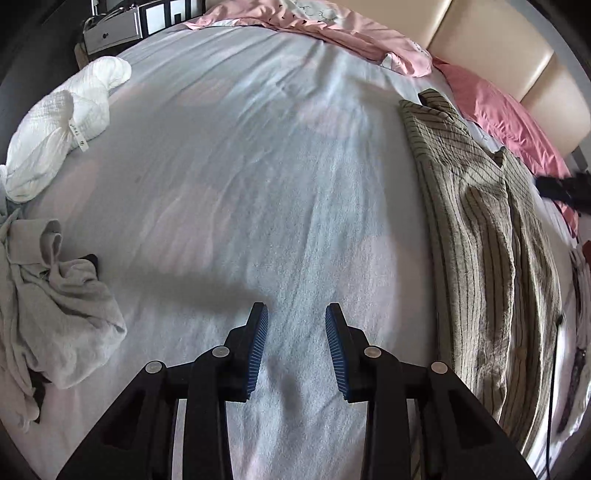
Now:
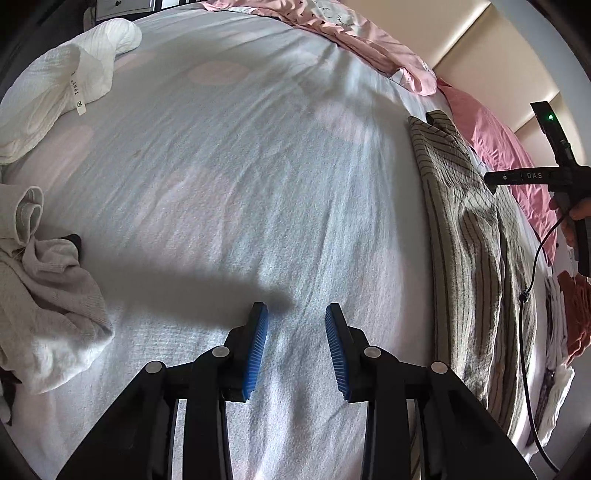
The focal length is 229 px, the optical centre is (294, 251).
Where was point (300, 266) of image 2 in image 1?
[284, 261]
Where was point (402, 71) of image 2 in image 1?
[390, 56]
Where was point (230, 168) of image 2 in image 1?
[217, 180]
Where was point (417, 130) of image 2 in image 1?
[408, 112]
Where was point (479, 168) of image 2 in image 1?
[482, 141]
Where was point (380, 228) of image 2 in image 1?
[368, 216]
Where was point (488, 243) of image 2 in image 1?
[495, 219]
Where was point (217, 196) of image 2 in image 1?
[207, 207]
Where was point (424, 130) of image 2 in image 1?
[415, 111]
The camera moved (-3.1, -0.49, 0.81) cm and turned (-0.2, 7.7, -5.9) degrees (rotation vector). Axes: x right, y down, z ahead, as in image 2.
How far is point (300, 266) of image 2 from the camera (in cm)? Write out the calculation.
Match in image 1: (284, 261)
Lens distortion: small
Without the rotation = (284, 261) rotated by (0.2, -7.7, 5.9) degrees = (252, 258)
Shift in x = 252 - 300 = -48 px
Pixels from centre = 252 - 294 = -42 px
Depth = (focal length * move right - pixels from centre * move ahead) / shift = (229 * (-3.1) - (-42) * 0.81) / (-48) = (-709.9 - (-34.02)) / (-48) = -675.88 / (-48) = 14.1 cm
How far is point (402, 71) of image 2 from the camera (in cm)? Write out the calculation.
Match in image 1: (390, 56)
Lens distortion: too large to triangulate
Depth by eye ≈ 33.1 cm
